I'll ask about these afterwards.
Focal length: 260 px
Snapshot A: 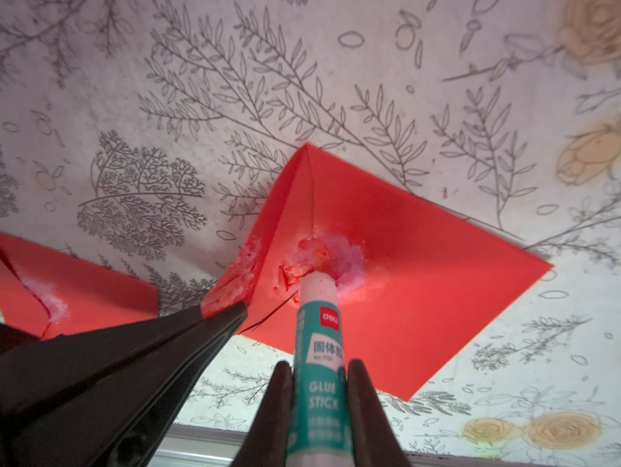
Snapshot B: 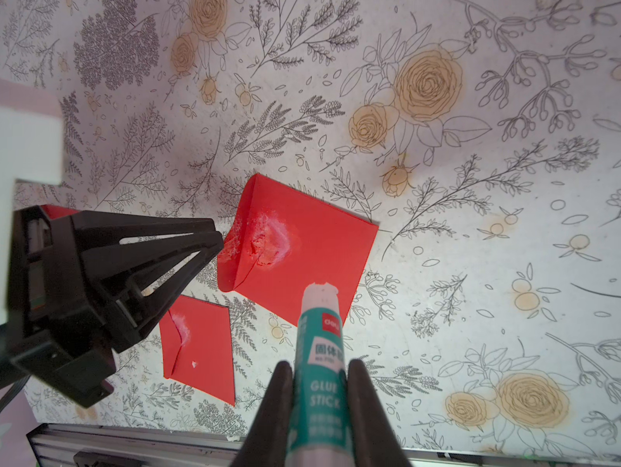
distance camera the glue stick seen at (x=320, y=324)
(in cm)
9.0 centimetres

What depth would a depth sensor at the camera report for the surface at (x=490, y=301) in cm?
16.6 centimetres

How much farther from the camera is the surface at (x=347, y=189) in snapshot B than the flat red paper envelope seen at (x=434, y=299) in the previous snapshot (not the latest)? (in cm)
7.1 centimetres

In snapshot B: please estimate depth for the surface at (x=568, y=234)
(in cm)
14.2 centimetres

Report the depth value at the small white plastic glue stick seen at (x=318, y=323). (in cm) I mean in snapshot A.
8.8 centimetres

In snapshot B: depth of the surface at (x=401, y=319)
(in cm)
19.2 centimetres

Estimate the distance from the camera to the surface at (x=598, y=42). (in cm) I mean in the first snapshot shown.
6.8 centimetres

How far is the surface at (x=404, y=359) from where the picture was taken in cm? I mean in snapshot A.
14.0 centimetres

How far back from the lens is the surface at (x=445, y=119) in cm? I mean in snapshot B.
15.5 centimetres

